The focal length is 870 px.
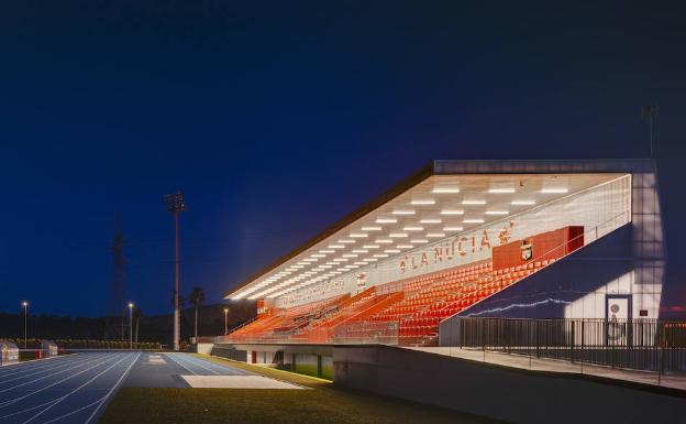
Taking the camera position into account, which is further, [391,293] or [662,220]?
[391,293]

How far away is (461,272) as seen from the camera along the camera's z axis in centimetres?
4197

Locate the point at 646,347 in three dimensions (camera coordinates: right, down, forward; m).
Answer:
(6.06, 2.70, 17.34)

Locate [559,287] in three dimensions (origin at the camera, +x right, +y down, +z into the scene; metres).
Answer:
(6.91, 2.43, 27.83)

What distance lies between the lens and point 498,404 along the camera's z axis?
17656mm

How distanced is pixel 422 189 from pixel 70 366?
25.8 meters

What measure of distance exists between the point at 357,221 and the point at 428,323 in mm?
12728

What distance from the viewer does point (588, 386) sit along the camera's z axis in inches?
573

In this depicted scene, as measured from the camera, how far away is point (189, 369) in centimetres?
4138

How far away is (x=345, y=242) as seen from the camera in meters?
48.0

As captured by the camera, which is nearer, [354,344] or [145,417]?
[145,417]

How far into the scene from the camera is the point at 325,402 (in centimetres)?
2234

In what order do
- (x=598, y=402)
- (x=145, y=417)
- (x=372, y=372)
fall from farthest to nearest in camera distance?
(x=372, y=372)
(x=145, y=417)
(x=598, y=402)

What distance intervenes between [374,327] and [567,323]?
996cm

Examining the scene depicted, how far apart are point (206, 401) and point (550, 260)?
1339cm

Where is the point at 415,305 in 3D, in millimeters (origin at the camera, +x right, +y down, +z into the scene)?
(3265, 4237, 39438)

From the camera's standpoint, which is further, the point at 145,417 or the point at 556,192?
the point at 556,192

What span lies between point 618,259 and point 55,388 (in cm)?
1837

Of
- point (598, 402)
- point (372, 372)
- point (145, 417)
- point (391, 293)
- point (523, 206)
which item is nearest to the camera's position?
point (598, 402)

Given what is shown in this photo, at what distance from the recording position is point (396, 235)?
149 feet

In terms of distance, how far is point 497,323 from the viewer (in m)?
22.3

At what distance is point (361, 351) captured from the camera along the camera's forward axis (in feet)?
91.9

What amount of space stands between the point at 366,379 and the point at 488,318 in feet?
19.6
